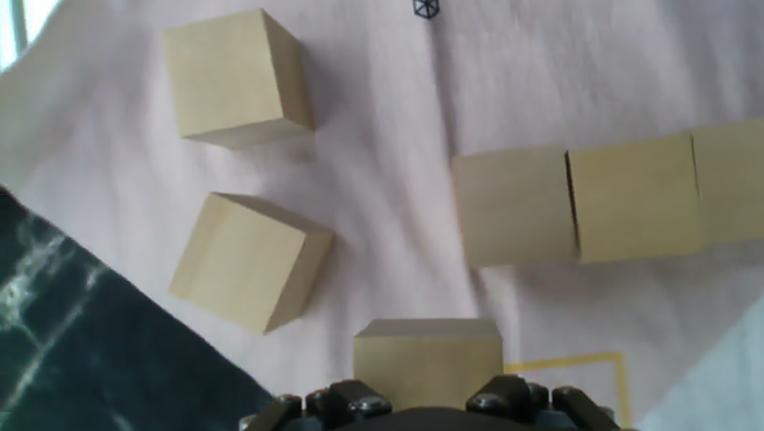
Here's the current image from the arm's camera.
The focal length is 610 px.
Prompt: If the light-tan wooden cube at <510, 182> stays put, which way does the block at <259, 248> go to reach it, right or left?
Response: right

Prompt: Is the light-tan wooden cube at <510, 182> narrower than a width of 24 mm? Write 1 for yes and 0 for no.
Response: 0

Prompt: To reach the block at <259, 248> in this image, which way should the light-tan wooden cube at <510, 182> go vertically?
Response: down

